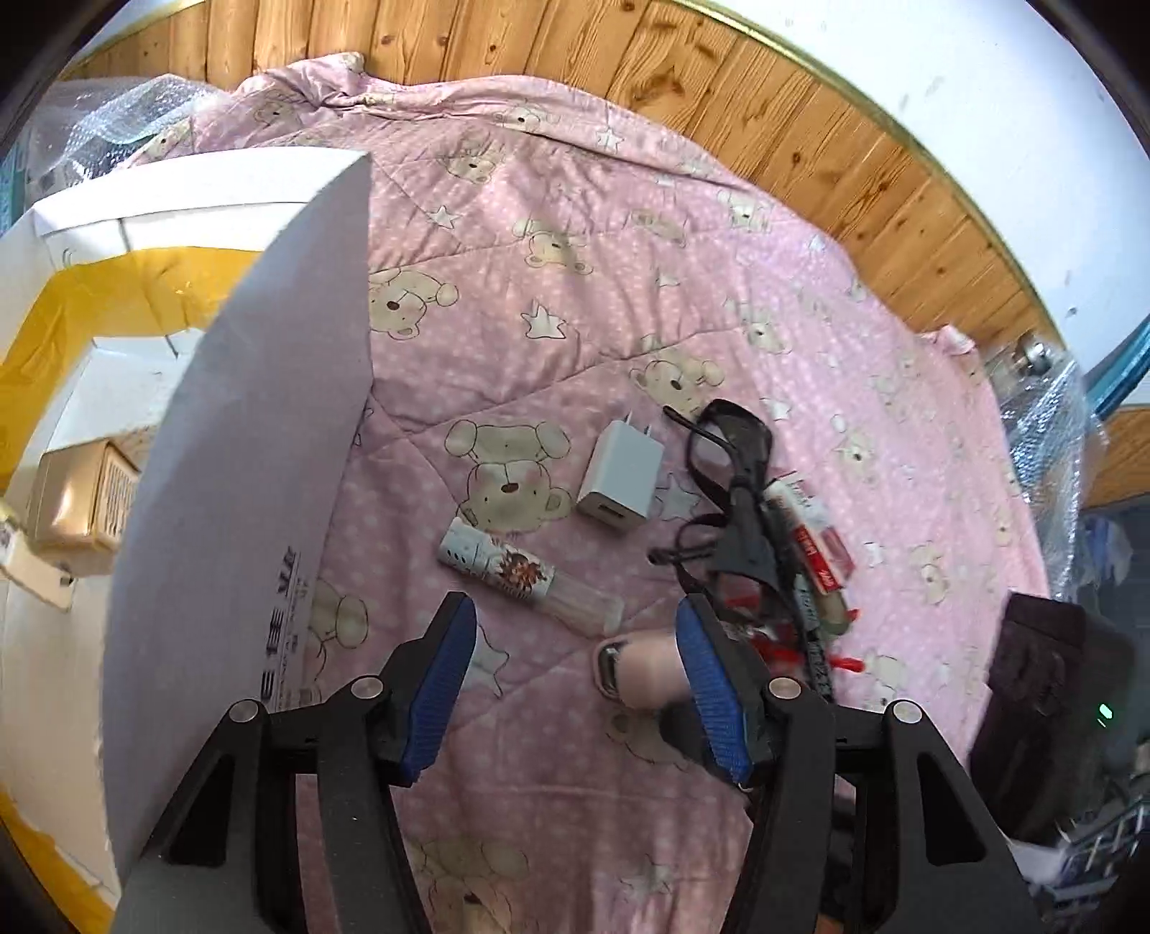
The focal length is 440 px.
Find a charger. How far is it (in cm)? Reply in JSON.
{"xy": [617, 491], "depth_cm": 19.3}
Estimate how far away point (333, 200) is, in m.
0.088
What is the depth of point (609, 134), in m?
0.344
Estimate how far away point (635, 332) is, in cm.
26.9
